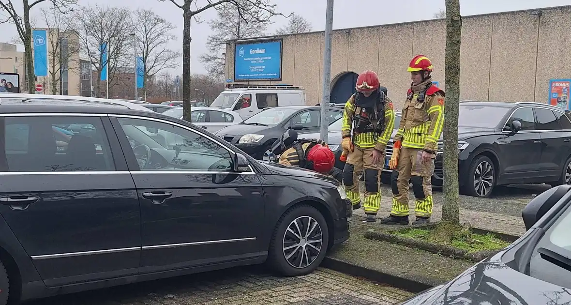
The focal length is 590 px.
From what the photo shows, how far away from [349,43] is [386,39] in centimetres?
255

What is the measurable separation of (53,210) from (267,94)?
17.9 metres

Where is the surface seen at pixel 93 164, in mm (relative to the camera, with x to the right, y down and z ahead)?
(-1424, 88, 4406)

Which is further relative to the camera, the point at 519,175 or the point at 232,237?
the point at 519,175

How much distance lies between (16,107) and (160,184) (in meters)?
1.17

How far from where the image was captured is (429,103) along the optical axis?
7043mm

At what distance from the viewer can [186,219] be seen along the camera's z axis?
15.5ft

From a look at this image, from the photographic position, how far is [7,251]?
3.96m

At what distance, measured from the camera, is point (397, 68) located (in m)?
29.3

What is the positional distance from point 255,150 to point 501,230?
6.17m

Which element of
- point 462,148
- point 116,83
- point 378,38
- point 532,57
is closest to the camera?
point 462,148

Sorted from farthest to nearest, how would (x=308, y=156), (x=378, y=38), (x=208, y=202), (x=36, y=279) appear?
(x=378, y=38)
(x=308, y=156)
(x=208, y=202)
(x=36, y=279)

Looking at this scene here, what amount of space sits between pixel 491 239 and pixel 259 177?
276 cm

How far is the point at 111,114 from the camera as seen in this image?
182 inches

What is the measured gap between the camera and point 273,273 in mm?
5559

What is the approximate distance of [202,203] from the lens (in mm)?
4812

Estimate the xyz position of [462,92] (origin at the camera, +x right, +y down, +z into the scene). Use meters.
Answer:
(7.97, -2.72, 26.77)

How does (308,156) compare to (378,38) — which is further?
(378,38)

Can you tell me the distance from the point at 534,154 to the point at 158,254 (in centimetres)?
825

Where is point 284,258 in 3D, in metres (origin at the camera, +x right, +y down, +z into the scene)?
(-0.01, 0.96, 5.38)

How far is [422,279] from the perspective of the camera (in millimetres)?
5086

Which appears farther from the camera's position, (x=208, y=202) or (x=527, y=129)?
(x=527, y=129)

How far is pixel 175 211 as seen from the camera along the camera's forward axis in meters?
4.67
